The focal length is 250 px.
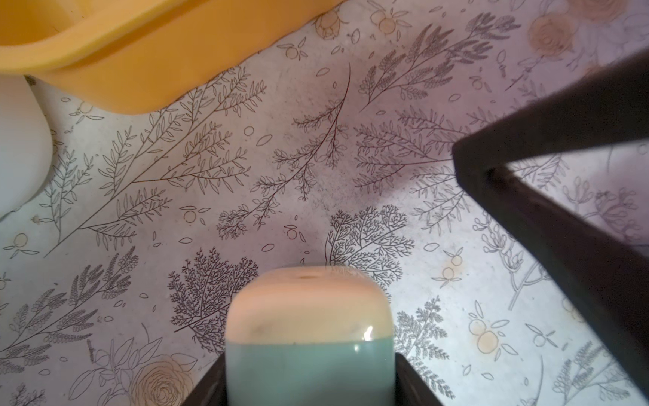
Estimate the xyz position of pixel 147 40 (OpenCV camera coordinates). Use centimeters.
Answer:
(-7.1, -6.0, 10.1)

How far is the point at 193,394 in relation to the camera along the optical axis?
0.219ft

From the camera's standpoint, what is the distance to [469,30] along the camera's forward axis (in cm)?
16.5

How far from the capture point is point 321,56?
16.2cm

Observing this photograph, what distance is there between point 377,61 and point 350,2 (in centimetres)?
4.0

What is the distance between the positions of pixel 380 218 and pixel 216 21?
0.400 feet

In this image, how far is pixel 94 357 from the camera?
13.9cm

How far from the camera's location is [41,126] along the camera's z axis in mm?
140

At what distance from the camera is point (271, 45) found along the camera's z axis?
161 mm

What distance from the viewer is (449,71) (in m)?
0.162

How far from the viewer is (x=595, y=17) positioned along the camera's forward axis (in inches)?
6.55

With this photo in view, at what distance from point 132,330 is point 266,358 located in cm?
12.6

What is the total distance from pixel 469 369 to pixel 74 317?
0.773 ft

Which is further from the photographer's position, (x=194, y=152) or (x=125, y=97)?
(x=194, y=152)

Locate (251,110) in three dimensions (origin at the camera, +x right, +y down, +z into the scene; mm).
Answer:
(-46, -53, 157)

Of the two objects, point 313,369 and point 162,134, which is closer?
point 313,369

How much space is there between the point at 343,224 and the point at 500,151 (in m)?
0.095

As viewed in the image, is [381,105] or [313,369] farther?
[381,105]

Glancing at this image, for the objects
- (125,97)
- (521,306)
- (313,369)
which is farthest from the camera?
(521,306)

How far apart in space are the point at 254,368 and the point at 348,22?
7.15 inches

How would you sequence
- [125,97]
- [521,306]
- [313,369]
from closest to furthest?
[313,369], [125,97], [521,306]

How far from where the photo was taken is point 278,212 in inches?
5.93

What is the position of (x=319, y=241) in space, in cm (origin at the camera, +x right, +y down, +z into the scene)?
(-0.3, 2.2, 14.9)
